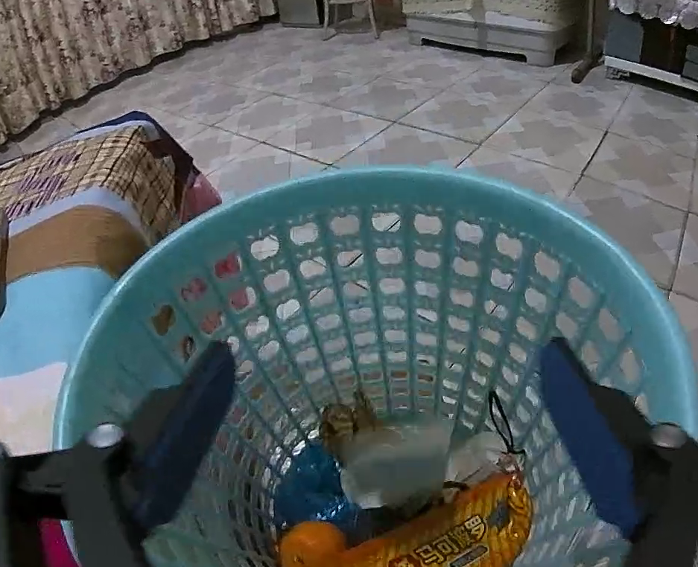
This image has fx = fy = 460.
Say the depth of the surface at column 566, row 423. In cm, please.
9.2 cm
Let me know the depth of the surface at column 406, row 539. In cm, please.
25.7 cm
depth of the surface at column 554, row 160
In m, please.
1.124 m
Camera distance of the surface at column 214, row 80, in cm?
194.8 cm
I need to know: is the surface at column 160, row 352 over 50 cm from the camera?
no
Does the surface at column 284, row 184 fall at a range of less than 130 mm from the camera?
no
